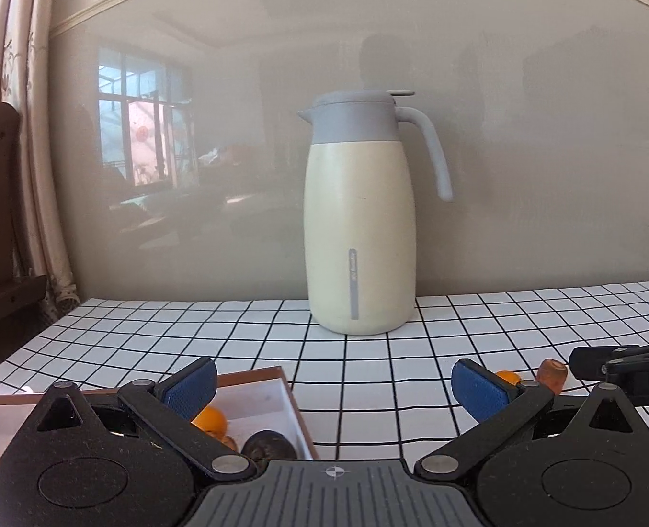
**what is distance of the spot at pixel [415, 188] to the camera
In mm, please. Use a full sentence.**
The distance from the camera to the spot at pixel [415, 188] is 483 millimeters.

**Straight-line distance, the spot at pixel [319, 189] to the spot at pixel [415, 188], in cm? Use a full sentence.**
The 3D distance between the spot at pixel [319, 189] and the spot at pixel [415, 188] comes to 17.1 centimeters.

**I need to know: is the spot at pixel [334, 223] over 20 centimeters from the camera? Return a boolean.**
True

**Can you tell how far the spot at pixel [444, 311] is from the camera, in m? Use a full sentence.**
The distance between the lens and the spot at pixel [444, 311] is 0.447 meters.

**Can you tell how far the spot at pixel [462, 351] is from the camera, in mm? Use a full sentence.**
Seen from the camera, the spot at pixel [462, 351] lies at a depth of 356 millimeters.

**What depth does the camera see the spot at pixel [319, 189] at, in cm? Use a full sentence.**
The camera is separated from the spot at pixel [319, 189] by 37.8 centimeters.

